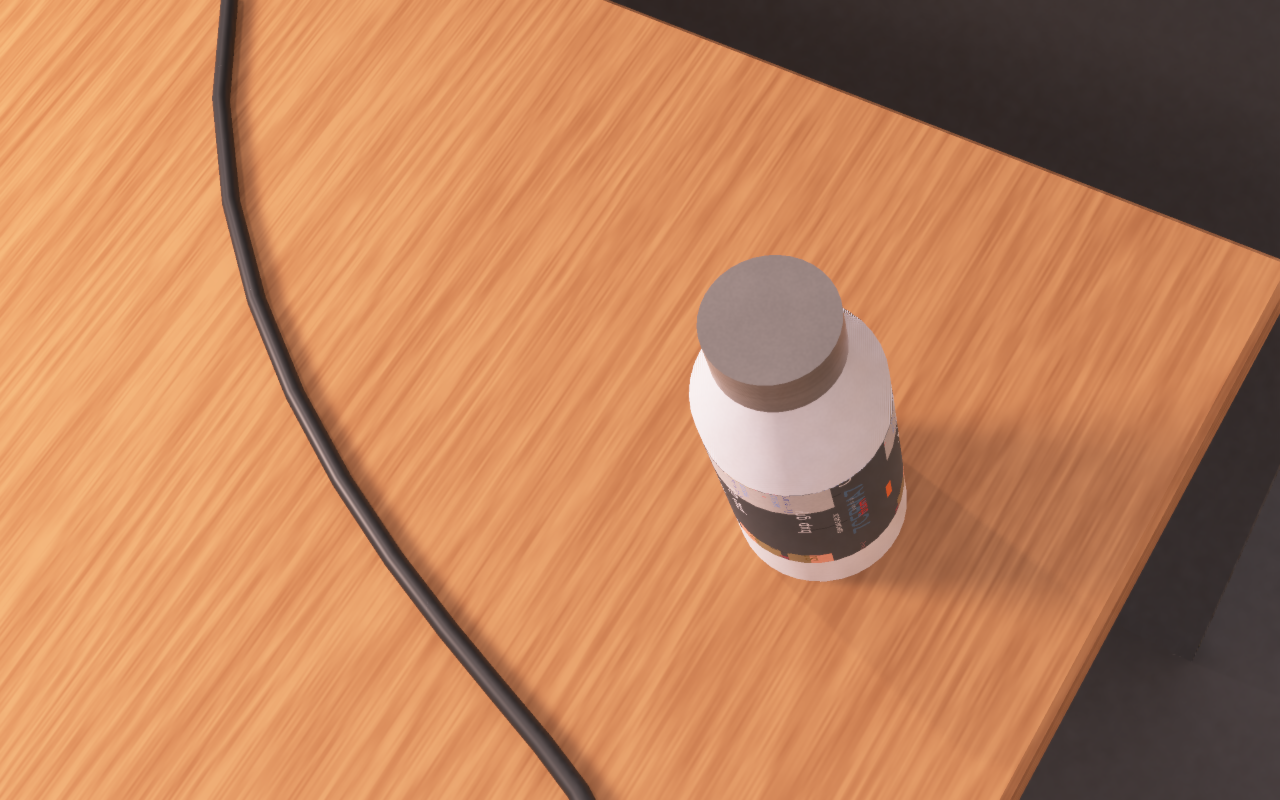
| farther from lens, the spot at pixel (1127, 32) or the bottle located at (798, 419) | The spot at pixel (1127, 32). |
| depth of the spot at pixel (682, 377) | 16.4 inches. |
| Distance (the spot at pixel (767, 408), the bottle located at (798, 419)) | 0.3 inches. |
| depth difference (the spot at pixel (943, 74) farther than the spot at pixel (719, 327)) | 13.0 inches. |
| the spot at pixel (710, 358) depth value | 11.9 inches. |
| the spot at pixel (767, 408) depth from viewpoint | 12.1 inches. |
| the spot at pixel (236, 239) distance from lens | 18.3 inches. |
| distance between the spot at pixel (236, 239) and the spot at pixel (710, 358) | 8.6 inches. |
